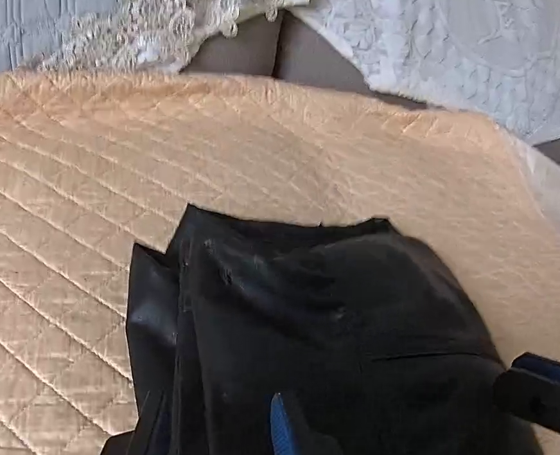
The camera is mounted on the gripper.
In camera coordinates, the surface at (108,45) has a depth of 37.1 centimeters.
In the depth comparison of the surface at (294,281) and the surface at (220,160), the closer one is the surface at (294,281).
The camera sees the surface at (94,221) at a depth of 26.5 centimeters.
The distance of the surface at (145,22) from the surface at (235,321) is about 36.4 centimeters.
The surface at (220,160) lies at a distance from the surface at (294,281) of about 22.5 centimeters.
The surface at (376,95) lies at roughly 52.9 centimeters from the camera.
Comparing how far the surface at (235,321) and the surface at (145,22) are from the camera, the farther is the surface at (145,22).
